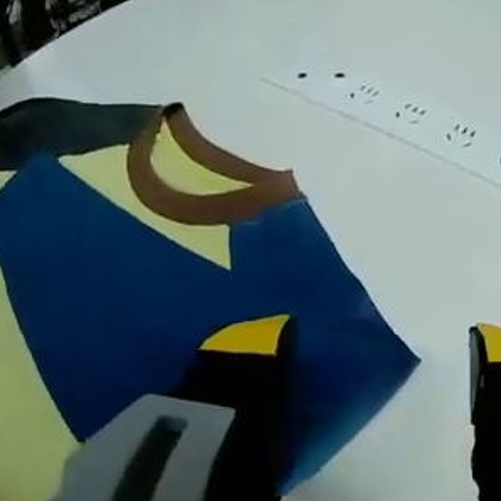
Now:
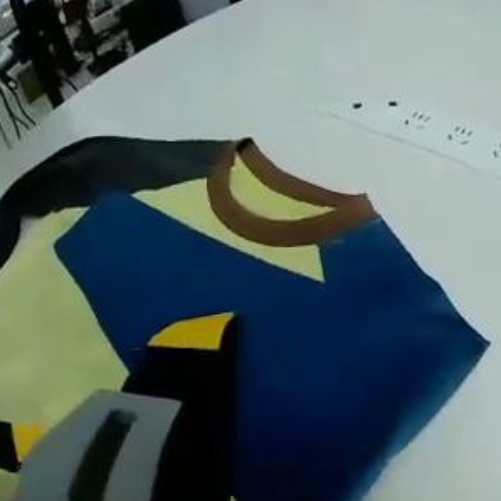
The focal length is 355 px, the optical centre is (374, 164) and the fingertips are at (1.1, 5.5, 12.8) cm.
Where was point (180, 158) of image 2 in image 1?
[108, 123]
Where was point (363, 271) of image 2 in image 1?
[278, 259]
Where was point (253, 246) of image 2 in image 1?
[162, 222]
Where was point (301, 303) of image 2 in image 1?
[205, 292]
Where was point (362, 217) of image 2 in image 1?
[283, 196]
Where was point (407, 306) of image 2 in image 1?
[324, 305]
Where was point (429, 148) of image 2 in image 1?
[378, 127]
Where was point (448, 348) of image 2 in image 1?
[370, 359]
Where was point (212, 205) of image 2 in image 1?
[129, 175]
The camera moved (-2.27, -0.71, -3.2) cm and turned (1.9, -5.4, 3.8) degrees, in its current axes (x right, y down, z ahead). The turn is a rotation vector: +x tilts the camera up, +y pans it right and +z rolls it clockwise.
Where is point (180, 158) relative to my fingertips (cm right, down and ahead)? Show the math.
Match in image 1: (108, 123)
Lens distortion: too large to triangulate
Estimated depth: about 28.7 cm
Right of the camera: about -17.6 cm
Down from the camera: about -0.5 cm
From the fingertips = (right, down, depth) - fingertips = (-17.6, -0.5, 28.7) - (1.1, 5.5, 12.8) = (-18.7, -6.0, 15.9) cm
Is that point where the fingertips would close? no
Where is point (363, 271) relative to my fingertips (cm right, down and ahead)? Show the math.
Match in image 1: (278, 259)
Lens distortion: too large to triangulate
Estimated depth: about 20.5 cm
Right of the camera: about -0.7 cm
Down from the camera: about 6.4 cm
From the fingertips = (right, down, depth) - fingertips = (-0.7, 6.4, 20.5) - (1.1, 5.5, 12.8) = (-1.8, 0.9, 7.7) cm
Is that point where the fingertips would close? no
